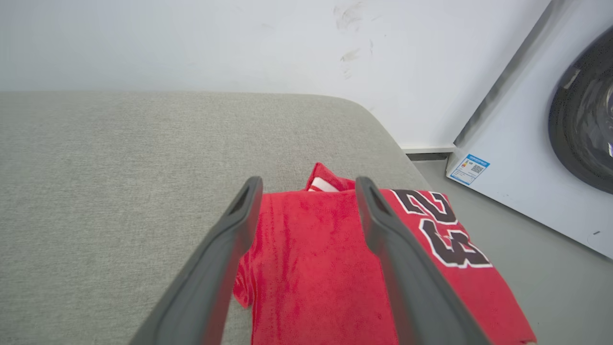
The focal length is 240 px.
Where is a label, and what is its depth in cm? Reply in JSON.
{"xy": [470, 169], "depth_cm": 76.9}
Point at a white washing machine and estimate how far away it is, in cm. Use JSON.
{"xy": [517, 158], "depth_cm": 66.6}
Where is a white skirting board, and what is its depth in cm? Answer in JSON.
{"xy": [426, 148], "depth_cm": 83.0}
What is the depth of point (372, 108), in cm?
68.7
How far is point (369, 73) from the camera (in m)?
0.610
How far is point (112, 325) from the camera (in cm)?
14.6
